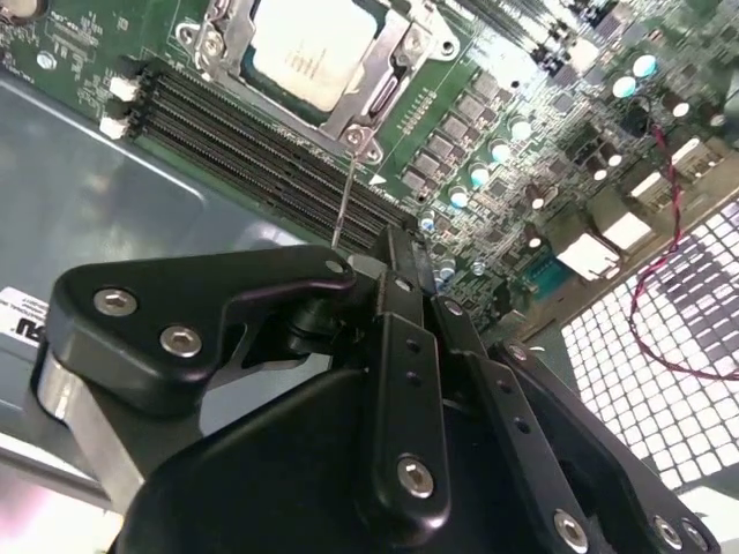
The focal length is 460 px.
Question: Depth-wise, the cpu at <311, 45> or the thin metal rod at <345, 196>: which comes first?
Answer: The cpu.

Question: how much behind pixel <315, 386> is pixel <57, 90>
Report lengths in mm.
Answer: About 136 mm.

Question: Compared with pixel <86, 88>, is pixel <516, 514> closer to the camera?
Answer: Yes.

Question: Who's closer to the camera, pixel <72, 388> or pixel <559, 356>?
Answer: Pixel <72, 388>.

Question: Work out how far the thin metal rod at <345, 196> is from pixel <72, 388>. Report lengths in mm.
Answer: About 175 mm.

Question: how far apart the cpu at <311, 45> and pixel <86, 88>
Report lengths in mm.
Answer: About 115 mm.

